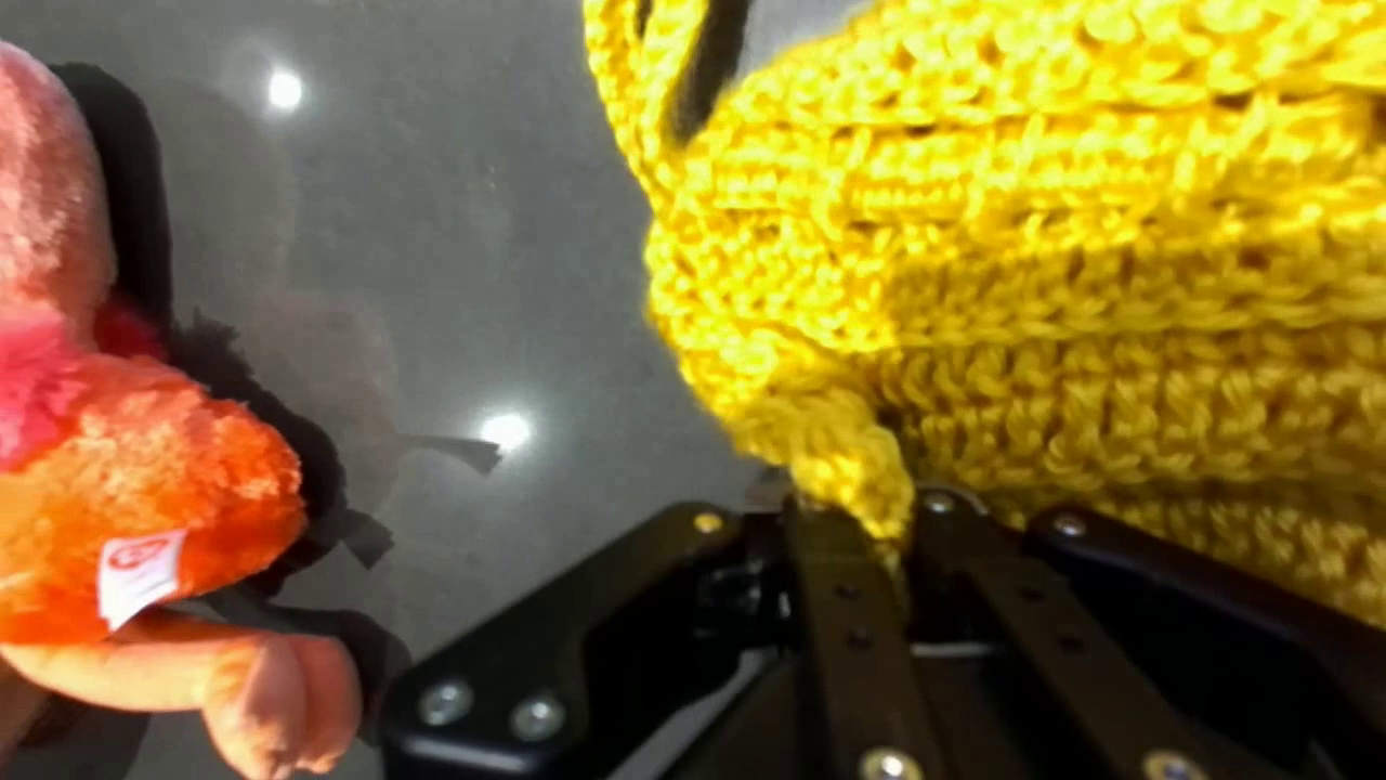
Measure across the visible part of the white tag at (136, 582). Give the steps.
True span ~ 1.9 cm
Edge pixels: (97, 588), (177, 576)
Apparent span = sqrt((177 - 97)**2 + (588 - 576)**2) = 81 px
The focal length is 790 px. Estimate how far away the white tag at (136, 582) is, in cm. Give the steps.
Depth = focal length * true span / apparent span = 790 * 1.9 / 81 = 18.5 cm
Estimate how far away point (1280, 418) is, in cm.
12.3
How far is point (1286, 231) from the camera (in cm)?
11.3
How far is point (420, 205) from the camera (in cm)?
20.4
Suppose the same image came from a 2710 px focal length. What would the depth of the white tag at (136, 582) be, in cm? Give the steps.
Depth = focal length * true span / apparent span = 2710 * 1.9 / 81 = 63.6 cm
